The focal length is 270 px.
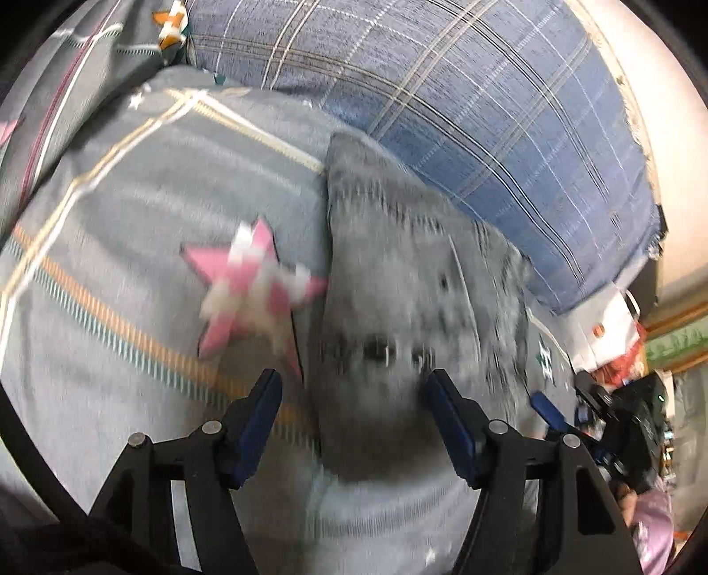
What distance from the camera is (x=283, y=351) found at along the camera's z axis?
0.145 meters

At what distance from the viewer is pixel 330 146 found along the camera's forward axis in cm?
23.4

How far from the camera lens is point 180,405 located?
0.107m

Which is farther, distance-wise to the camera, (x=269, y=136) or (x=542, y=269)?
(x=542, y=269)

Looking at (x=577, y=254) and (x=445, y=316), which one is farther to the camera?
(x=577, y=254)

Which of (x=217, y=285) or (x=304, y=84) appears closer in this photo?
(x=217, y=285)

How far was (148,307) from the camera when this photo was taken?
11.2 centimetres

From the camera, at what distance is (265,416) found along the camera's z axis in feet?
0.290

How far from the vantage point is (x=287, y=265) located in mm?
167

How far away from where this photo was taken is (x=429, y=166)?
12.74 inches

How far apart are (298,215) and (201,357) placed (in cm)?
11.9

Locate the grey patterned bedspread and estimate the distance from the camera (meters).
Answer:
[133,230], 0.116 meters

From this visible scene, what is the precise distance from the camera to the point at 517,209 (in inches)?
14.05

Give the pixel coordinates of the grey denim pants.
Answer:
(398, 301)

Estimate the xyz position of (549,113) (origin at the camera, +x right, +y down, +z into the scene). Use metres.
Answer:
(0.279, -0.269, 0.235)

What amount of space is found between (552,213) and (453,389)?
0.437 m

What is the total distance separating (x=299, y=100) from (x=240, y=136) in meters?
0.120

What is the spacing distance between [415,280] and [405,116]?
251 mm

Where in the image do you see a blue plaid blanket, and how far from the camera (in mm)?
(465, 97), 241 mm

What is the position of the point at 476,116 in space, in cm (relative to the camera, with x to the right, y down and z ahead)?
(15.7, -23.7, 25.8)
